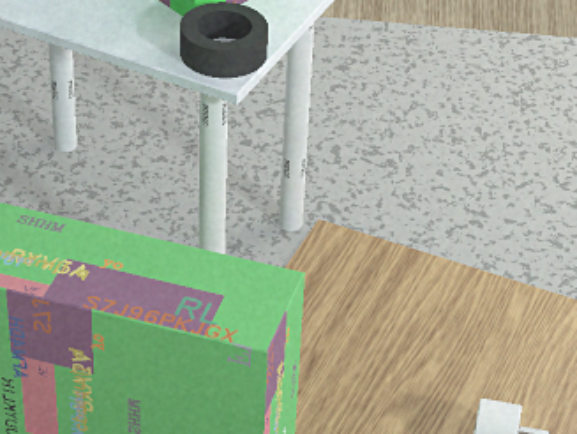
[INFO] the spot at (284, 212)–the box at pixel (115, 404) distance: 35.5cm
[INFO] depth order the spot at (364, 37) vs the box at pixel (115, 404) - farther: The spot at (364, 37)
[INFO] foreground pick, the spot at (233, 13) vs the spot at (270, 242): The spot at (233, 13)
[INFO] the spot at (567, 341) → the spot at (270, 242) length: 21.3cm
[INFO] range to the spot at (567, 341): 111.8cm
